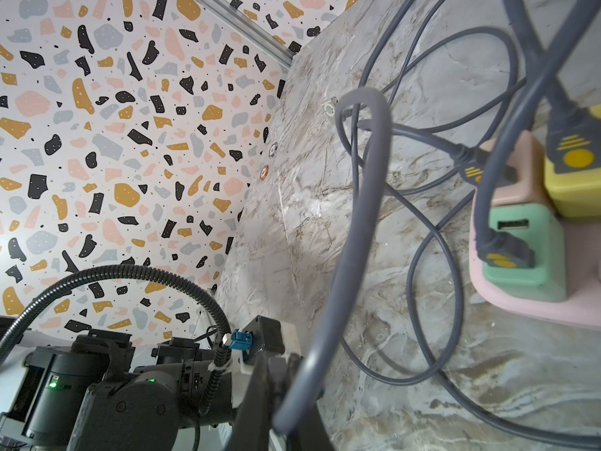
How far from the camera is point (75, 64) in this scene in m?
0.556

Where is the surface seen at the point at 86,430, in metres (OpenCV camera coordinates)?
(-0.141, 0.126, 0.155)

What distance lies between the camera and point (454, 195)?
250mm

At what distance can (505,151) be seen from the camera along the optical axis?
0.085m

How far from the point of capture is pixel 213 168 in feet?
2.441

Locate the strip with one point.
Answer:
(586, 309)

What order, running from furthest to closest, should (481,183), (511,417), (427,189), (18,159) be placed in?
(18,159) > (427,189) > (511,417) > (481,183)

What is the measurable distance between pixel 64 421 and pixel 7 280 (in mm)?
611

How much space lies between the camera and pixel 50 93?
542 mm

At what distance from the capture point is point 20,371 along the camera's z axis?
21.1cm

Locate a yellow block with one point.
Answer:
(594,191)

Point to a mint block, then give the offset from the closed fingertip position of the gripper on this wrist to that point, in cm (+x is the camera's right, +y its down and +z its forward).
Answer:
(543, 250), offset (12.2, -3.9, 3.5)

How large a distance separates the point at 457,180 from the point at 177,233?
2.288 ft

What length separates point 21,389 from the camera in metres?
0.207

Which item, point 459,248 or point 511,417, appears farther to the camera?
point 459,248

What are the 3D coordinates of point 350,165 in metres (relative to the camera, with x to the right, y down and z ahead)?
(0.072, -0.083, 0.385)

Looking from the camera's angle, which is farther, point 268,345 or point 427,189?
point 427,189

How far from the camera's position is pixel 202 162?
726 millimetres

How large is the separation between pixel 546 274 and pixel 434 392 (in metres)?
0.137

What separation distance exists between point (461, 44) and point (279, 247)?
1.206 feet
